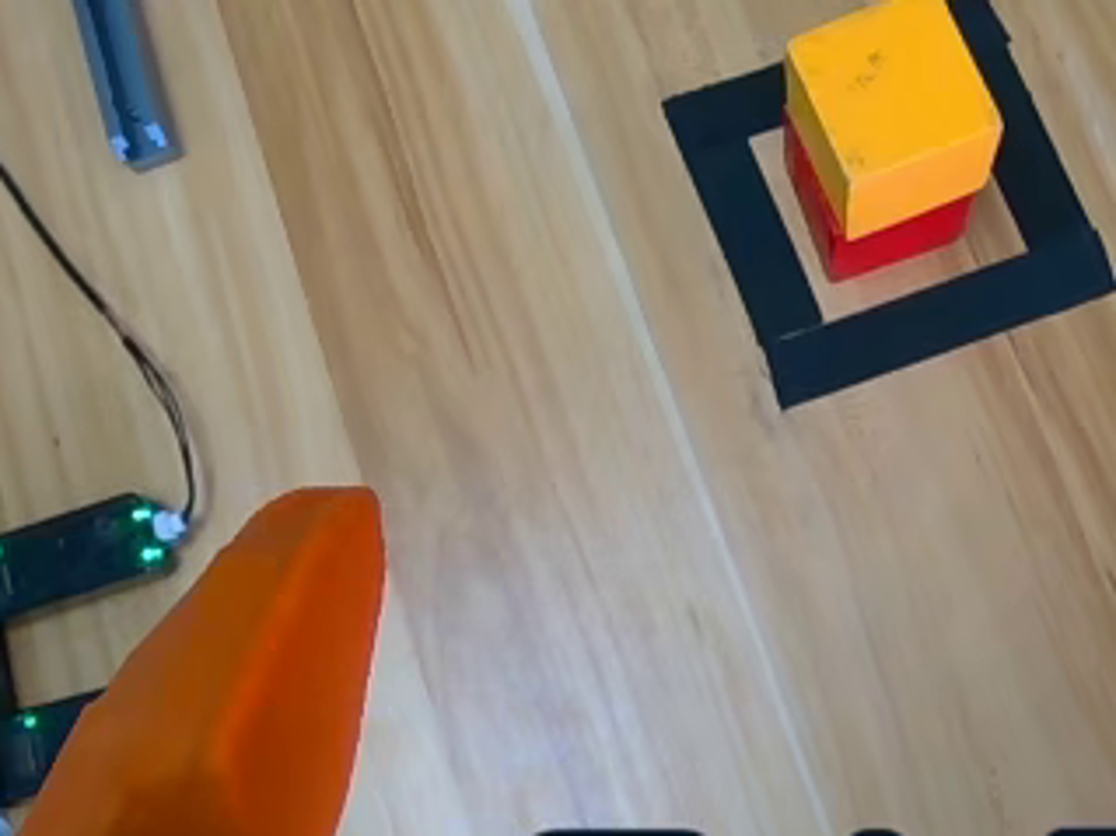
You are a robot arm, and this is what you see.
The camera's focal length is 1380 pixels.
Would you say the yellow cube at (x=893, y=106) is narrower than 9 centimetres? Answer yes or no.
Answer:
yes
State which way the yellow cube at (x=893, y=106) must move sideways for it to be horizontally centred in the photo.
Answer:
left
